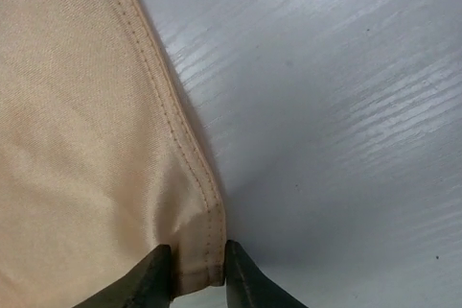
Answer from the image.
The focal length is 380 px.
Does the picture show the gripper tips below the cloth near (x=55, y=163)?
yep
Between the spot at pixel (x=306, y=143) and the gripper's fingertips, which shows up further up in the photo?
the spot at pixel (x=306, y=143)
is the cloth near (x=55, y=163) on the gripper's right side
nope
